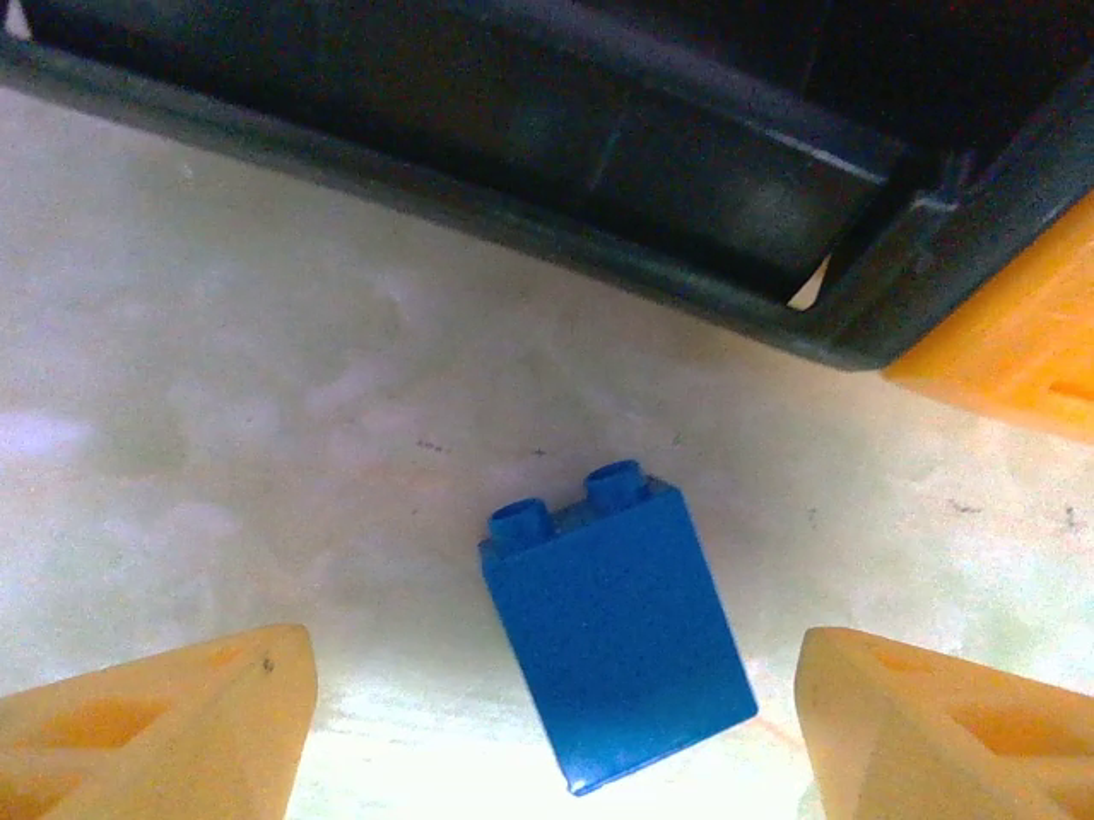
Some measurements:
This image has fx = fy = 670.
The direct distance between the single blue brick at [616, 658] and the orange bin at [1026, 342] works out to 3 in.
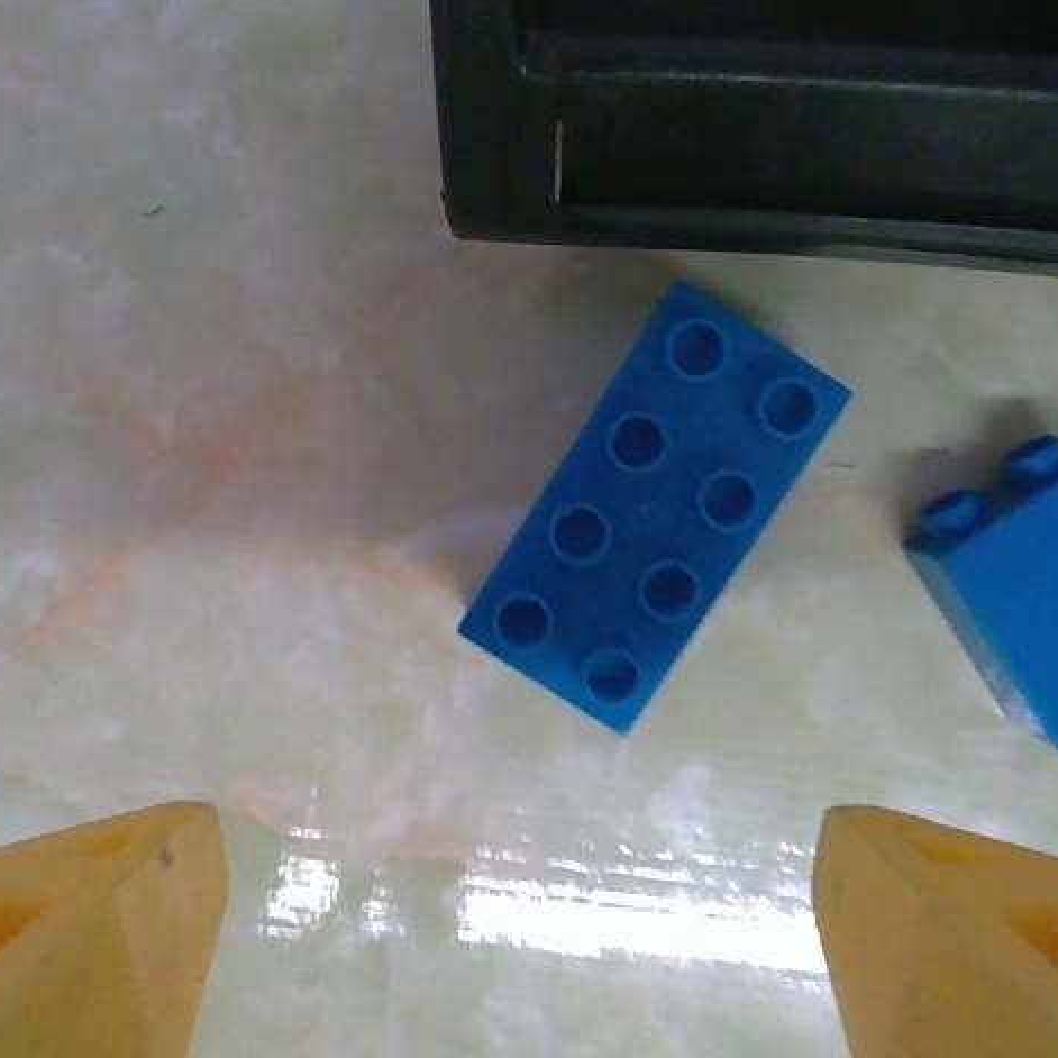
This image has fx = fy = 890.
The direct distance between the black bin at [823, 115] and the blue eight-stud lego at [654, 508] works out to 2 in.
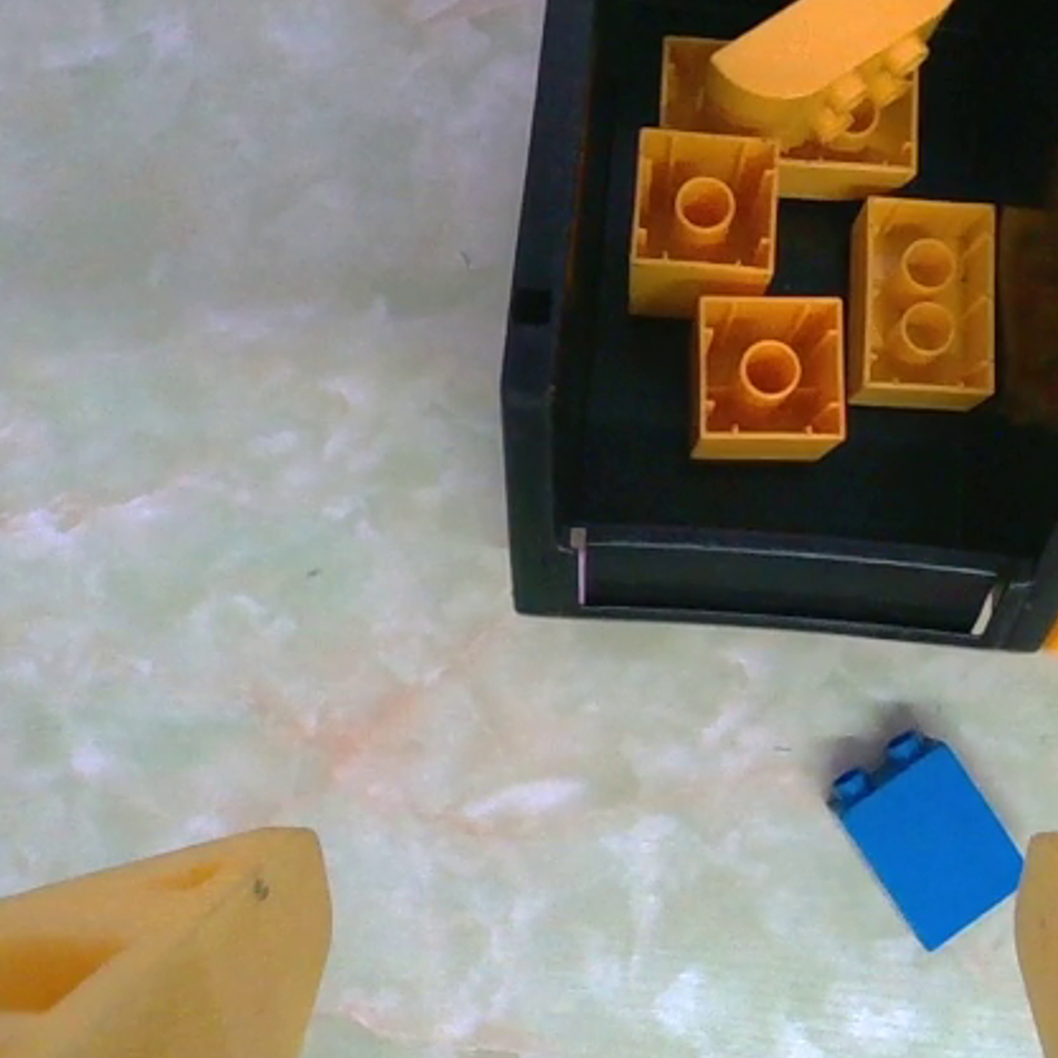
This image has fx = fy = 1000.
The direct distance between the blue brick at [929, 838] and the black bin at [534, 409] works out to 6 in.
